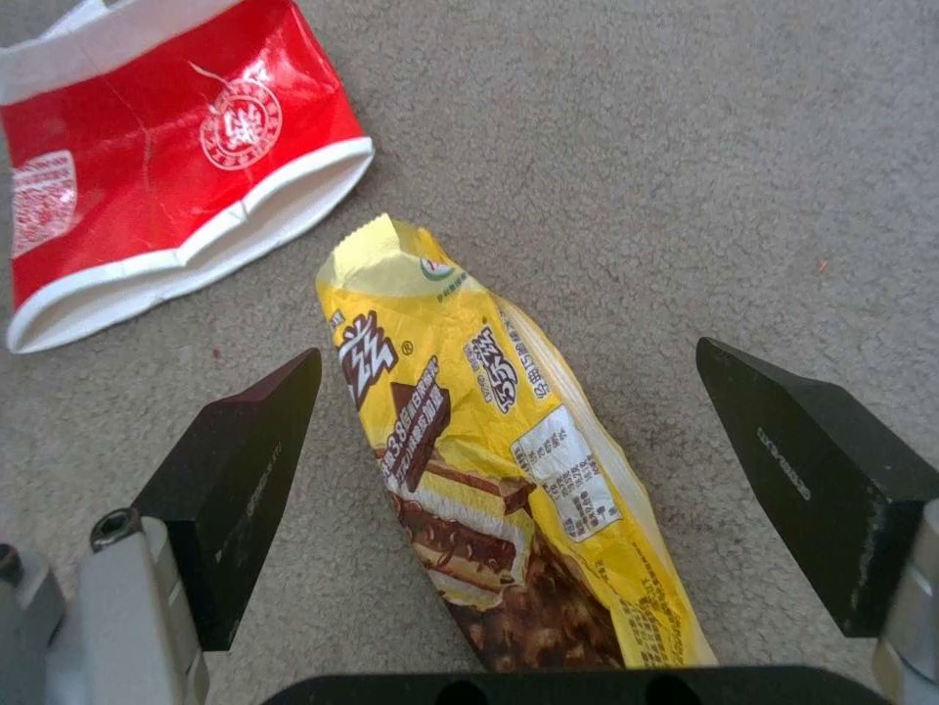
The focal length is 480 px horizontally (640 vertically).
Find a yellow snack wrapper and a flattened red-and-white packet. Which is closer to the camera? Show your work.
Yellow snack wrapper: at (488, 461), depth ≈ 16.6 cm
Flattened red-and-white packet: at (166, 175), depth ≈ 21.4 cm
Compare the depths: 16.6 < 21.4
Closer to the camera: yellow snack wrapper
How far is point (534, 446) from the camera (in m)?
0.160
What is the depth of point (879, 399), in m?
0.176
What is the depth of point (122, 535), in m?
0.072
